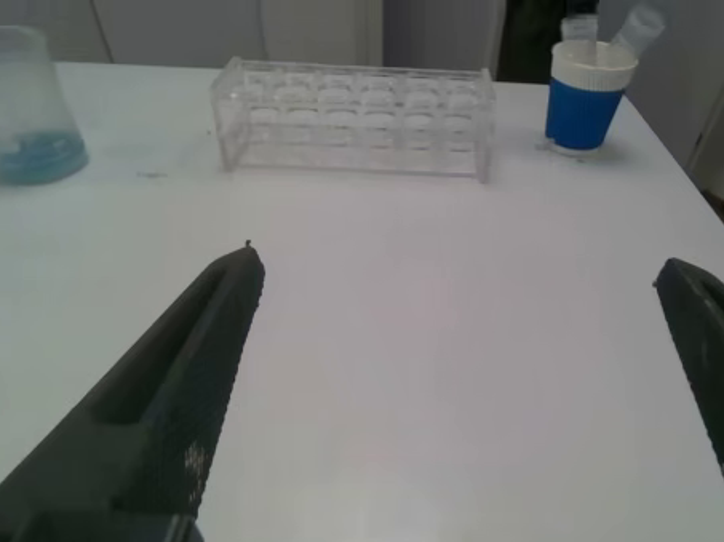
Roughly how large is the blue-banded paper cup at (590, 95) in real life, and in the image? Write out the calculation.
Real size: about 10.3 cm
Endpoints: (585, 152), (596, 44)
Size in the image = sqrt((596 - 585)^2 + (152 - 44)^2) = 109 px
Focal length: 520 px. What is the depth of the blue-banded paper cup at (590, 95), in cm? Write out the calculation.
Depth = focal length * real size / size in the image = 520 * 10.3 / 109 = 49.1 cm
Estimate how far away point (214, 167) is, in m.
0.470
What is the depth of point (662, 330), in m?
0.344
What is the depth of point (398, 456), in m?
0.269
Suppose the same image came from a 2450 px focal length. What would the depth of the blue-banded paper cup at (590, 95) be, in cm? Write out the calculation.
Depth = focal length * real size / size in the image = 2450 * 10.3 / 109 = 231.5 cm
